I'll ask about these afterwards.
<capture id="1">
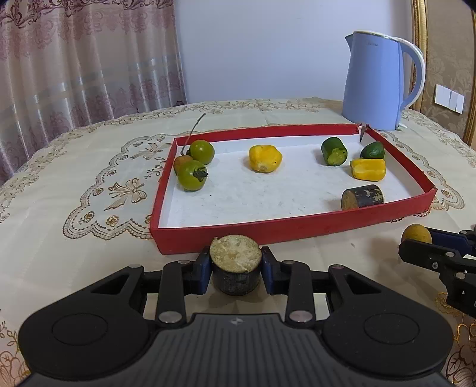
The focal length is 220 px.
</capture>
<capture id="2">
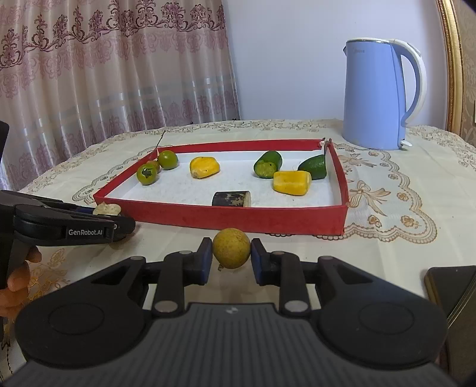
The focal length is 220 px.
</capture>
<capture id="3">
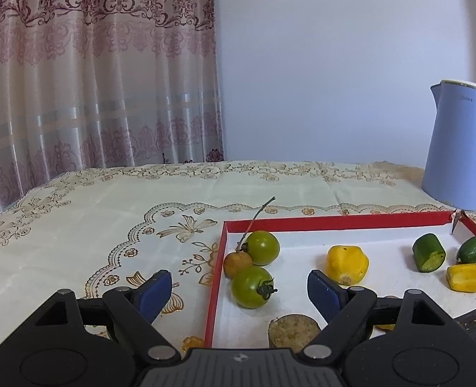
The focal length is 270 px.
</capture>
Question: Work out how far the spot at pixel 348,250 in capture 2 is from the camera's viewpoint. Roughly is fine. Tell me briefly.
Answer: About 175 millimetres from the camera.

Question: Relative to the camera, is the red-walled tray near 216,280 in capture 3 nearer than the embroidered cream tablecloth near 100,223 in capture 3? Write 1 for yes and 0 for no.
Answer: 1

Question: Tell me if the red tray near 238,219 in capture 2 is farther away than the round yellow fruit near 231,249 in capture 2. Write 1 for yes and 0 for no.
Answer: 1

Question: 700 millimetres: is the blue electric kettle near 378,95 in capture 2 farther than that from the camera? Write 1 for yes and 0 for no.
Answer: 0

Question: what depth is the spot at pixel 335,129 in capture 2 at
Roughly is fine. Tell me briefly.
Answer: About 510 millimetres.

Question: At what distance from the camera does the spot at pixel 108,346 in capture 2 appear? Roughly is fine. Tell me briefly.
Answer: It's 36 millimetres away.

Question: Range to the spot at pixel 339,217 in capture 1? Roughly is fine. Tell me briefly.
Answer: Its depth is about 178 millimetres.

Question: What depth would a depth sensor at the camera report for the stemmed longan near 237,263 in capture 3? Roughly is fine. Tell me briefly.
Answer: Estimated at 232 millimetres.

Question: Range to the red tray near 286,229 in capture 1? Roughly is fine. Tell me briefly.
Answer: 179 millimetres or so.

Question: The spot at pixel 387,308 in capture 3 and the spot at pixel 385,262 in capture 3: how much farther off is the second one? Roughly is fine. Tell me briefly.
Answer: I'd say 164 millimetres.

